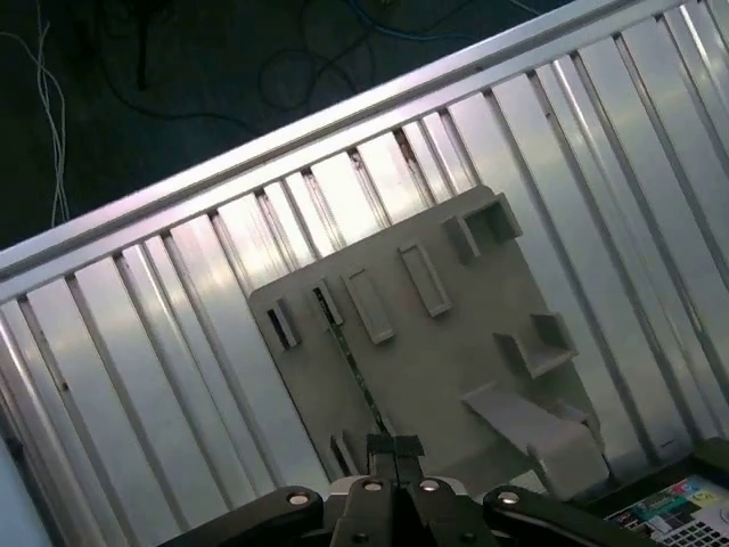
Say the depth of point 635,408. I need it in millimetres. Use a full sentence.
From the lens, point 635,408 is about 359mm away.

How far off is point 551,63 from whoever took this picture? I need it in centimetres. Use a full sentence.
In this image, the depth of point 551,63 is roughly 36.2cm.

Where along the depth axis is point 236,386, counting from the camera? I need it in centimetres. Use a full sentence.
The z-distance from the camera to point 236,386 is 35.0cm.

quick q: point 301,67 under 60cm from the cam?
No

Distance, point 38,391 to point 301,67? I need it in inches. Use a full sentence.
The distance from point 38,391 to point 301,67 is 41.2in.

